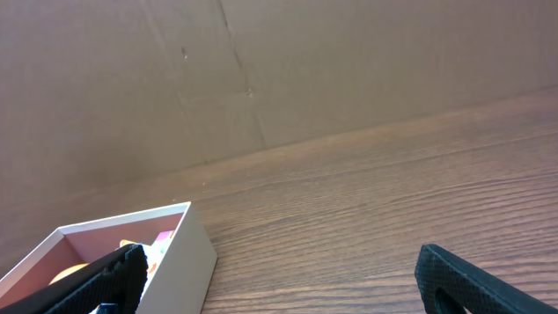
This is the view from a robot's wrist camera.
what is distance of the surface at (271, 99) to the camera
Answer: 589 millimetres
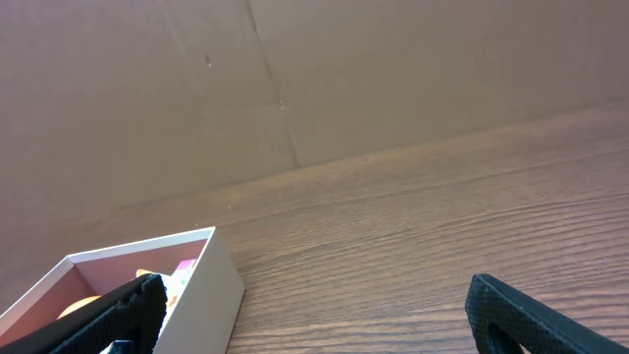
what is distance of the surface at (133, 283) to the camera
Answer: 83 millimetres
